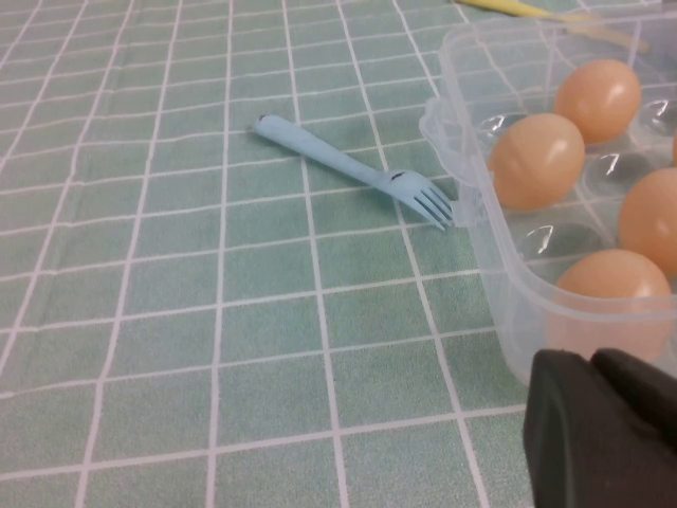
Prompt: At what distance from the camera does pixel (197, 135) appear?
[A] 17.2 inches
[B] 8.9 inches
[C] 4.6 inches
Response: A

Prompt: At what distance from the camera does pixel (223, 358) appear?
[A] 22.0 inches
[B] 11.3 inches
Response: B

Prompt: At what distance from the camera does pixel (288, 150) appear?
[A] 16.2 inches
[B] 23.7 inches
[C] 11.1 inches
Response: A

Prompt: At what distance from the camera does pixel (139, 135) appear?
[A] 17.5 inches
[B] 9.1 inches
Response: A

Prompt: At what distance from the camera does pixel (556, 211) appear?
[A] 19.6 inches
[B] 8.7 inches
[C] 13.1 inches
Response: C

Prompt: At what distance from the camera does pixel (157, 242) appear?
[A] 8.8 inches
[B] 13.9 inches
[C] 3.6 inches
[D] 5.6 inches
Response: B

